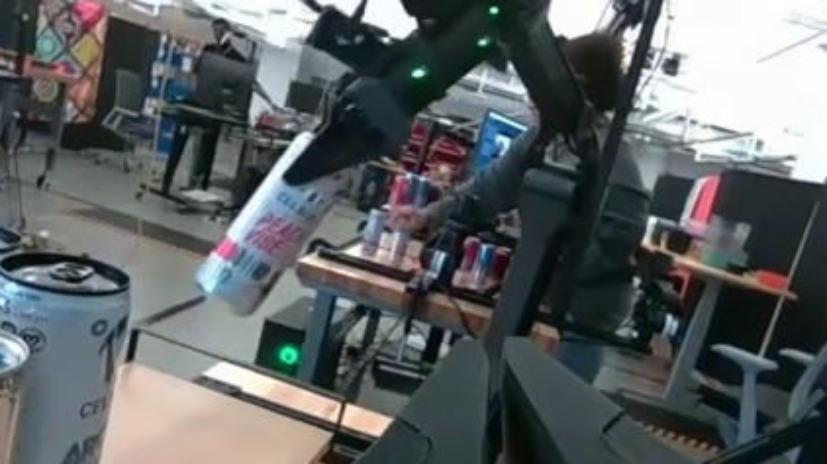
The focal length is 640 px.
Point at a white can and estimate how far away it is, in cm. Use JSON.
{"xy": [259, 247], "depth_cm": 51.7}
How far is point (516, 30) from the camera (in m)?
0.553
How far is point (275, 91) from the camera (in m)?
5.370
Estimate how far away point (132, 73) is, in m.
5.140
